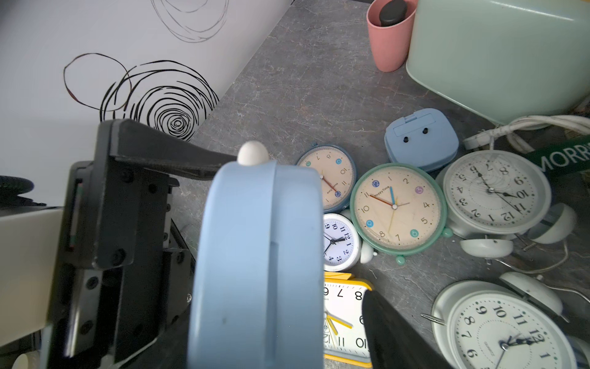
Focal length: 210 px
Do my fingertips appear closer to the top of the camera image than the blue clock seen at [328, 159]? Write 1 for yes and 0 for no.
0

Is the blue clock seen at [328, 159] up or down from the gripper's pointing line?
down

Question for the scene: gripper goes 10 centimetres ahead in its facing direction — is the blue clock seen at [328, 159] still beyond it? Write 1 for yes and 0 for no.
1

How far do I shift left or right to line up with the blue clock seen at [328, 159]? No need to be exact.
right 7 centimetres

